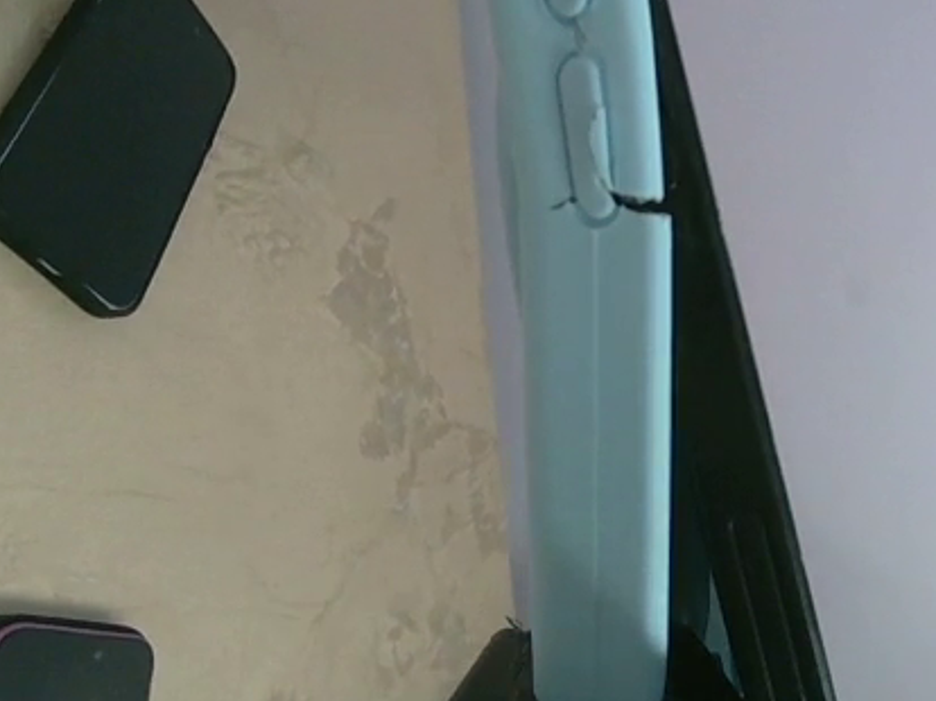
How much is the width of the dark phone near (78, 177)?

7.7 centimetres.

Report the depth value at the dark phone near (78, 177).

31.8 centimetres.

